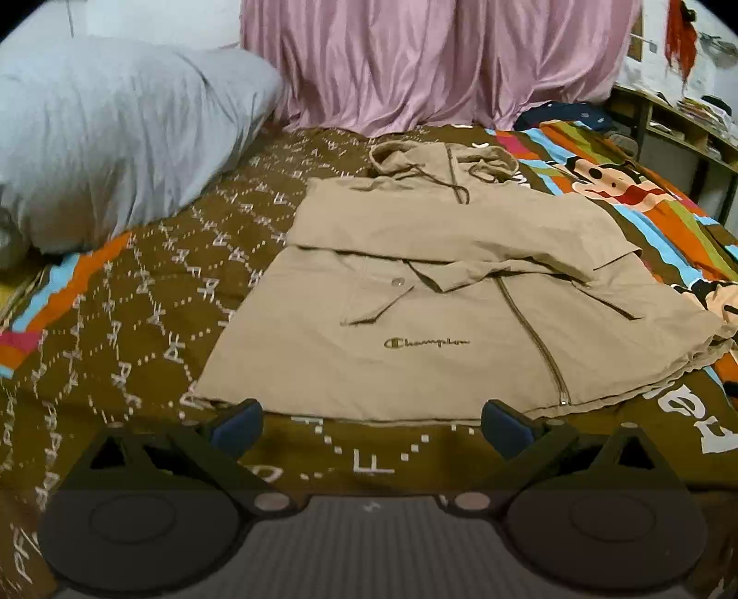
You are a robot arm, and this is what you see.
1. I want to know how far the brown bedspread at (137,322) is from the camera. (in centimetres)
34.1 cm
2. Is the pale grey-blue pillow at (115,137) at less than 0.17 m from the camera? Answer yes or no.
No
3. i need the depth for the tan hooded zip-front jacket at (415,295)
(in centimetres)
36.2 cm
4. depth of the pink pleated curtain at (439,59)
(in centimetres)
95.0 cm
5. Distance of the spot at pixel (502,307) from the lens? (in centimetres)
34.8 cm
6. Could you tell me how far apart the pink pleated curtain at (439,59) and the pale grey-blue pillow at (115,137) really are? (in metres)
1.072 m
